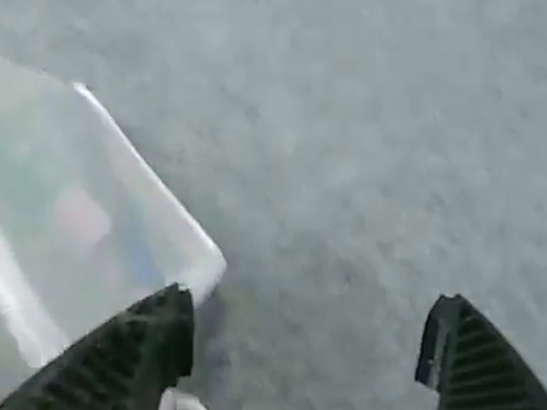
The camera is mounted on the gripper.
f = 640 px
Find the distance between pixel (382, 168) and the camera.

It's 370 mm away.

Does pixel (273, 351) lie beyond 200 mm of the camera?

Yes

What's the depth of pixel (75, 397) in this frame?

95 mm.

how far away is pixel (409, 26) from pixel (200, 324)

Roughly 228 mm.

I want to know how far pixel (262, 249) is from the camera.

The depth is 342 mm.

